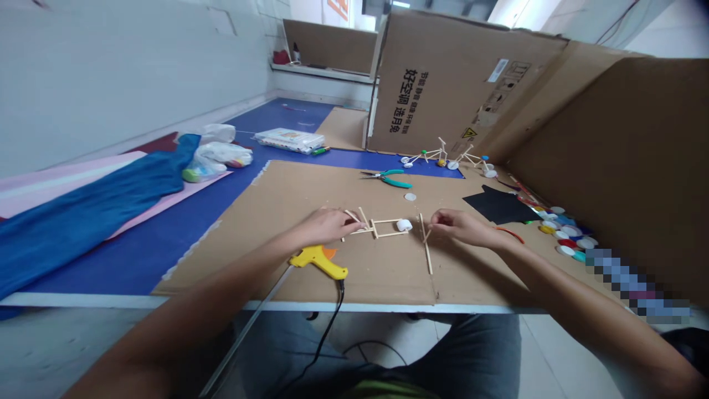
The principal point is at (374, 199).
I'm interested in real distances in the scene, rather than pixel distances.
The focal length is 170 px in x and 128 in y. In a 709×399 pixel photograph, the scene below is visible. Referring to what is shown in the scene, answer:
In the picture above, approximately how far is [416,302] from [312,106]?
129.0cm

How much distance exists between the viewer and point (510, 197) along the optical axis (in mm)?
557

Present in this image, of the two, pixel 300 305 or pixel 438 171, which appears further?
pixel 438 171

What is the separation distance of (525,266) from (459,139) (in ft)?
1.99

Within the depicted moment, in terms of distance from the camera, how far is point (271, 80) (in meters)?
1.06

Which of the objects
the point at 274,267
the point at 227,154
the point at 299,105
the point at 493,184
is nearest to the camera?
the point at 274,267

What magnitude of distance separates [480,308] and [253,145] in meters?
0.90

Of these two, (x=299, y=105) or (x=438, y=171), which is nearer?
(x=438, y=171)

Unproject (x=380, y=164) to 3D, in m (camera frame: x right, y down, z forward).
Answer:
(0.022, -0.175, 0.656)

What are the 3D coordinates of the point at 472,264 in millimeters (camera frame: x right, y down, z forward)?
(208, 182, 369)

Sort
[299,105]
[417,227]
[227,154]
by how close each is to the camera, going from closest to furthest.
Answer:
[417,227], [227,154], [299,105]

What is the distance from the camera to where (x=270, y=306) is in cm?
27.5

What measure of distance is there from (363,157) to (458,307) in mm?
646

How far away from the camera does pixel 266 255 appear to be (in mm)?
256

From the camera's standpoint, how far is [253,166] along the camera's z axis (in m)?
0.56

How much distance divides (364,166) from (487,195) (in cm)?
43.5

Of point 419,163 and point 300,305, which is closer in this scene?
point 300,305

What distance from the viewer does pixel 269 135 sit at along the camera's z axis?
0.63 m

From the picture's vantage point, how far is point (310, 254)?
0.32 meters

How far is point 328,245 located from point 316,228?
0.281 feet

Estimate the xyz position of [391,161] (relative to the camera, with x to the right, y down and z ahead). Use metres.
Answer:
(0.068, -0.200, 0.679)

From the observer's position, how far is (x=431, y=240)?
403mm

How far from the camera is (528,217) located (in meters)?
0.50
